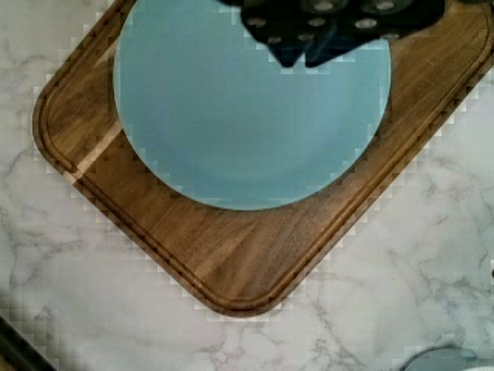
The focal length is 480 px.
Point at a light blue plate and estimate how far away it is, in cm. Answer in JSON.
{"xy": [249, 130], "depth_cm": 45.4}
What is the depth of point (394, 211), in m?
0.452
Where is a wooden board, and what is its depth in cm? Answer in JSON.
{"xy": [240, 255], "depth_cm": 46.0}
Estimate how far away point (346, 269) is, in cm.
45.5
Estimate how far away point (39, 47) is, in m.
0.508
